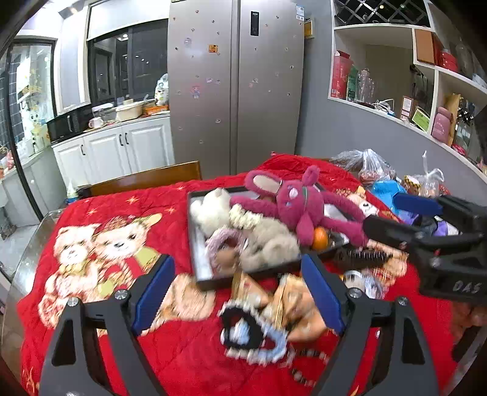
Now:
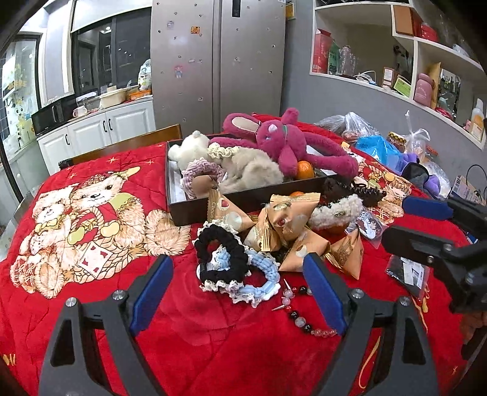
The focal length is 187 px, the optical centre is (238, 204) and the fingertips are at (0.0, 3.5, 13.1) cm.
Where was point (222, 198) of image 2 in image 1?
[244, 280]
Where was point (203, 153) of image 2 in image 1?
[226, 219]
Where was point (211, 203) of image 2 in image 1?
[234, 283]
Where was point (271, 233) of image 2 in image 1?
[284, 316]
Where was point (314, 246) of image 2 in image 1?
[317, 326]
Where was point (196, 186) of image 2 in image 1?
[221, 261]
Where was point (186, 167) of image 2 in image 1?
[209, 236]
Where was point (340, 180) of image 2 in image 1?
[351, 248]
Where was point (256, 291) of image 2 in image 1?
[267, 353]
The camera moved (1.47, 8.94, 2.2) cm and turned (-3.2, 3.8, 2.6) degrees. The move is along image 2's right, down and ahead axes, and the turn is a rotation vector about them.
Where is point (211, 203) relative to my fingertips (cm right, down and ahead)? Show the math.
Match in image 1: (234, 283)
Lens distortion: too large to triangulate
Estimated depth ≈ 20.3 cm
Right of the camera = (x - centre x) * depth / focal length = (211 - 238) * 20.3 / 187 = -2.9 cm
Down from the camera = (y - centre y) * depth / focal length = (203 - 204) * 20.3 / 187 = -0.1 cm
From the fingertips = (right, down, depth) - fingertips = (-2.9, -0.1, 20.3) - (0.0, 3.5, 13.1) = (-2.9, -3.6, 7.2) cm
Between the fingers? no
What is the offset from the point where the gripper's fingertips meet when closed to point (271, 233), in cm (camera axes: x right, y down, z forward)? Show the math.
Match in image 1: (284, 316)
Lens distortion: too large to triangulate
Estimated depth ≈ 17.8 cm
Right of the camera ≈ 3.2 cm
Down from the camera ≈ 2.9 cm
From the fingertips = (right, down, depth) - fingertips = (3.2, 2.9, 17.8) - (0.0, 3.5, 13.1) = (3.2, -0.6, 4.7) cm
Between the fingers? no
